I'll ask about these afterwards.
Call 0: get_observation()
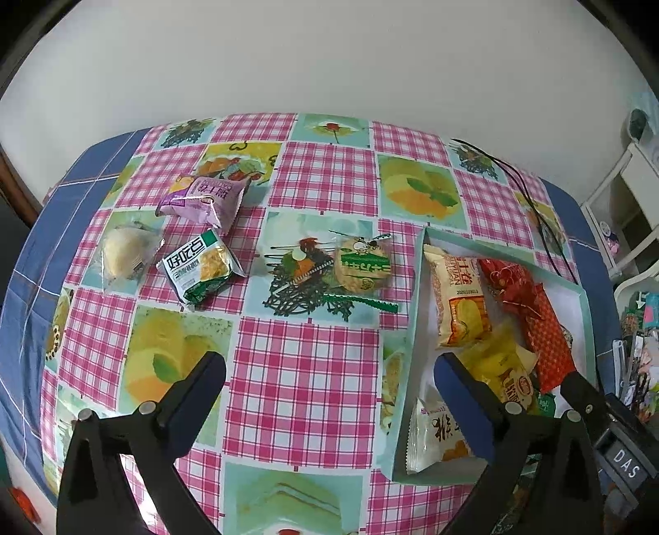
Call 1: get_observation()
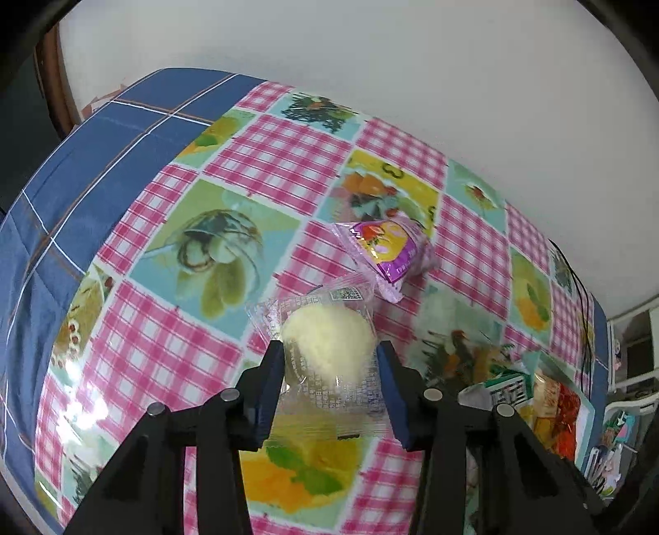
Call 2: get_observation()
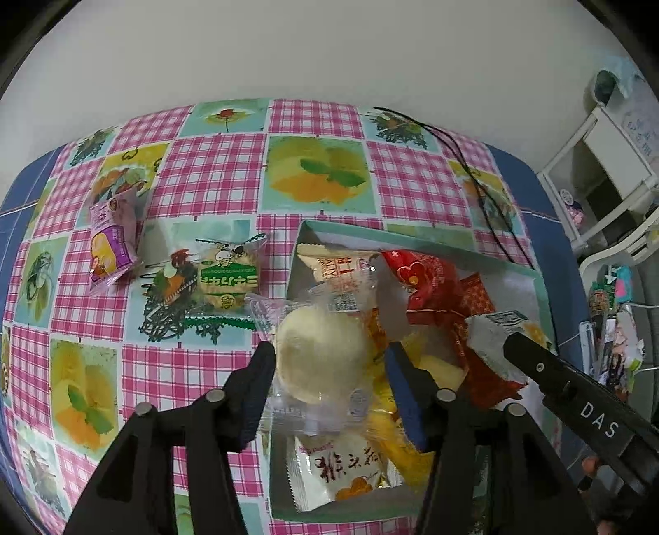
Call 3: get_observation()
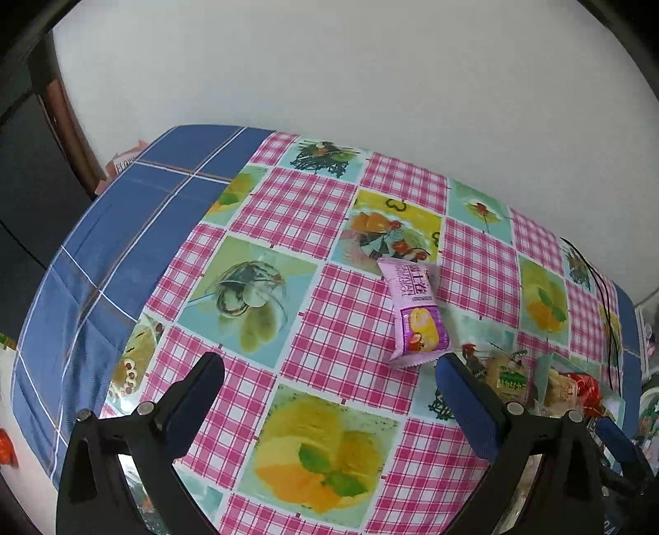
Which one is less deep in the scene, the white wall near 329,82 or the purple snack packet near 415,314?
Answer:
The purple snack packet is closer to the camera.
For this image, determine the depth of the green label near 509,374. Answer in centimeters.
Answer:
19.6 cm or so.
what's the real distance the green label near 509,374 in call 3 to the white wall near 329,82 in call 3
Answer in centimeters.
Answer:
I get 45.1 cm.
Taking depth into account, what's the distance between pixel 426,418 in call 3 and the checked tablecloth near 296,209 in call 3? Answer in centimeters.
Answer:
roughly 26.7 cm
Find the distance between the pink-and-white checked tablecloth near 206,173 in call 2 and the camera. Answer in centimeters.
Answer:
Estimated at 22.9 cm.
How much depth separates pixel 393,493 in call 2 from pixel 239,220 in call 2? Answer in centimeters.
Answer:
6.7 cm behind.
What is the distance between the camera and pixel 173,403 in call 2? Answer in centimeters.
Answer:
Its depth is about 15.6 cm.
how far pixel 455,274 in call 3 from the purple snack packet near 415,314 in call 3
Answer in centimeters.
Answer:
Somewhere around 10.1 cm.
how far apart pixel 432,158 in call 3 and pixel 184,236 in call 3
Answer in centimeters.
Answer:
Roughly 37.0 cm.
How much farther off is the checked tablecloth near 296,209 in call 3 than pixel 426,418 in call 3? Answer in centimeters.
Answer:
About 9.7 cm.
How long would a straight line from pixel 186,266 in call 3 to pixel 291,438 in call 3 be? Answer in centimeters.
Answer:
Somewhere around 21.2 cm.
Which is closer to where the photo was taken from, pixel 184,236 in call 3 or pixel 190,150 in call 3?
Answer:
Pixel 184,236 in call 3 is in front.
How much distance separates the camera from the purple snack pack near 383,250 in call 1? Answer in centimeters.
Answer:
Around 17.1 cm.
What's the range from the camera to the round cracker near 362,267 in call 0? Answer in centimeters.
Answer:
Close to 21.9 cm.
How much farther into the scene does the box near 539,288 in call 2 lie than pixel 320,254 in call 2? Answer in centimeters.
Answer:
Around 4.7 cm, I think.
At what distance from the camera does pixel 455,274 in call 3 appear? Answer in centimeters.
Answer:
Estimated at 26.5 cm.
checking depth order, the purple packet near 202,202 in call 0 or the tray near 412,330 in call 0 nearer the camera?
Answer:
The closer one is the tray.
